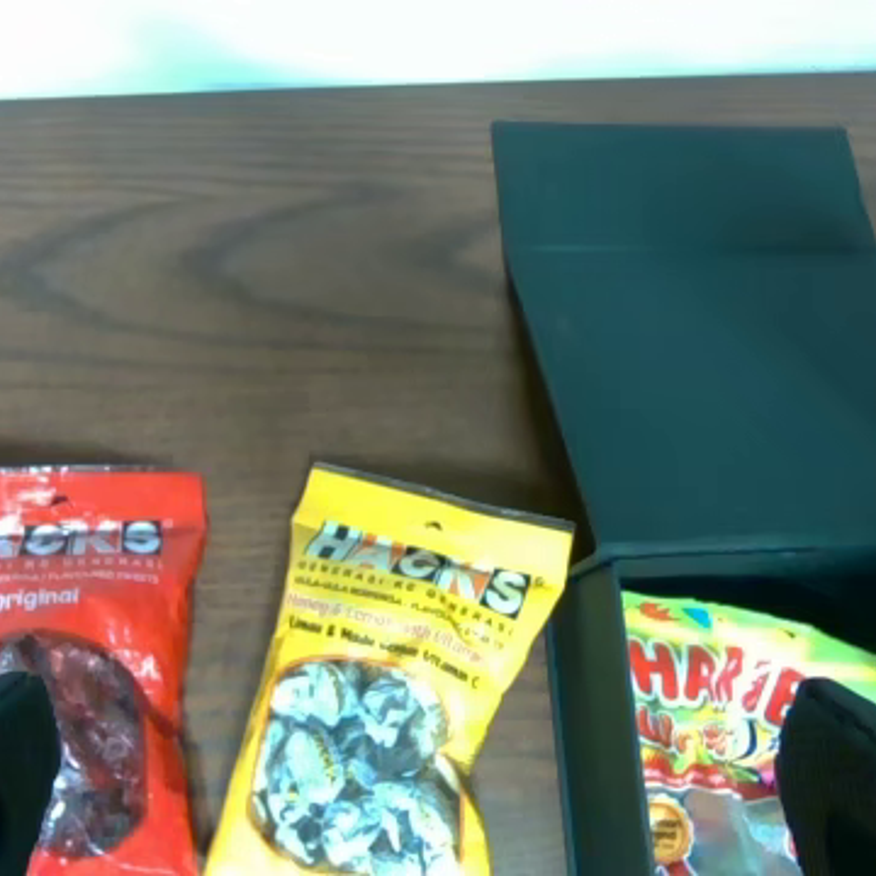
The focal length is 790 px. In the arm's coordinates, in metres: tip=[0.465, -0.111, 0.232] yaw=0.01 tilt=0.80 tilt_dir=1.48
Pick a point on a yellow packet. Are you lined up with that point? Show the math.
Yellow packet: pixel (424, 570)
Going straight down, the gripper lands at: (346, 718)
Gap right in the image ≈ 0.028 m
Gap up in the image ≈ 0.055 m
Image right, in the arm's axes = (cos(yaw), sin(yaw)) = (cos(0.01), sin(0.01)) = (1.000, 0.010)
Image up, in the arm's axes = (-sin(yaw), cos(yaw)) = (-0.010, 1.000)
Move = gap right × image right + gap up × image up = 0.028 × (1.000, 0.010) + 0.055 × (-0.010, 1.000) = (0.027, 0.055) m
Goal = tip + move = (0.465, -0.111) + (0.027, 0.055) = (0.492, -0.056) m
Distance to move = √(0.027² + 0.055²) = 0.061 m
Lined up (within 0.02 m)? 0.061 ≥ 0.02, so no
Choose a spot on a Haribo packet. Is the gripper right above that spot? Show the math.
Haribo packet: pixel (723, 658)
Going straight down, the gripper lands at: (346, 718)
Gap right in the image ≈ 0.143 m
Gap up in the image ≈ 0.024 m
Image right, in the arm's axes = (cos(yaw), sin(yaw)) = (cos(0.01), sin(0.01)) = (1.000, 0.010)
Image up, in the arm's axes = (-sin(yaw), cos(yaw)) = (-0.010, 1.000)
Move = gap right × image right + gap up × image up = 0.143 × (1.000, 0.010) + 0.024 × (-0.010, 1.000) = (0.143, 0.025) m
Goal = tip + move = (0.465, -0.111) + (0.143, 0.025) = (0.608, -0.086) m
Distance to move = √(0.143² + 0.025²) = 0.145 m
Lined up (within 0.02 m)? 0.145 ≥ 0.02, so no
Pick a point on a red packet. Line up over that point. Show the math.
Red packet: pixel (47, 551)
Going straight down, the gripper lands at: (346, 718)
Gap right in the image ≈ -0.115 m
Gap up in the image ≈ 0.058 m
Image right, in the arm's axes = (cos(yaw), sin(yaw)) = (cos(0.01), sin(0.01)) = (1.000, 0.010)
Image up, in the arm's axes = (-sin(yaw), cos(yaw)) = (-0.010, 1.000)
Move = gap right × image right + gap up × image up = -0.115 × (1.000, 0.010) + 0.058 × (-0.010, 1.000) = (-0.116, 0.057) m
Goal = tip + move = (0.465, -0.111) + (-0.116, 0.057) = (0.349, -0.054) m
Distance to move = √((-0.116)² + 0.057²) = 0.129 m
Lined up before the move (within 0.02 m)? 0.129 ≥ 0.02, so no
